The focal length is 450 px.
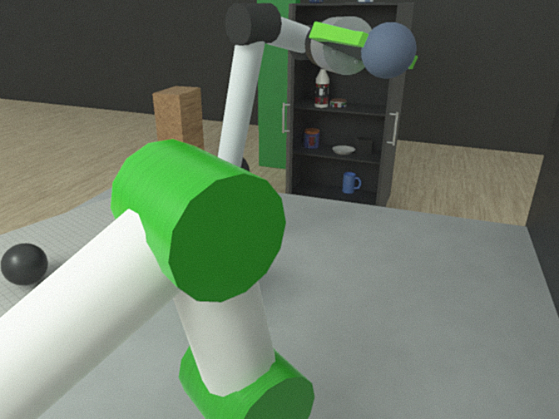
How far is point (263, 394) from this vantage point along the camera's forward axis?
1.043ft

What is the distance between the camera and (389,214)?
0.956 m

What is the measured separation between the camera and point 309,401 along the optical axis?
36.0cm

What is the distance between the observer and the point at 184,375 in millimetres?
369

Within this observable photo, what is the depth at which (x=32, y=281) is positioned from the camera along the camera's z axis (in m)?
0.682

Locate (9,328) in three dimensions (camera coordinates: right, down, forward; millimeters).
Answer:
(-149, 66, 242)

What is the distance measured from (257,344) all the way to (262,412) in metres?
0.053

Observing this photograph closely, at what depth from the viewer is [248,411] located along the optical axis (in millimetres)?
314

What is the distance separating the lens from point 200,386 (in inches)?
13.75

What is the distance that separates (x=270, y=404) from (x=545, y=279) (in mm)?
596

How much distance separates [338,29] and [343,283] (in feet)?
1.263

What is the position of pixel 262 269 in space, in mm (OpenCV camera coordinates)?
(-11, 37, 274)

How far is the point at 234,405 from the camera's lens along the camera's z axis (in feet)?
1.058

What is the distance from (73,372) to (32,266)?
49.4 centimetres

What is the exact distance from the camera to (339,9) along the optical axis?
2.338m

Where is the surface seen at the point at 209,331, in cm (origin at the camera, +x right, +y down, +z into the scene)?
(-4.6, 8.0, 29.4)

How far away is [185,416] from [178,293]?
0.901 feet
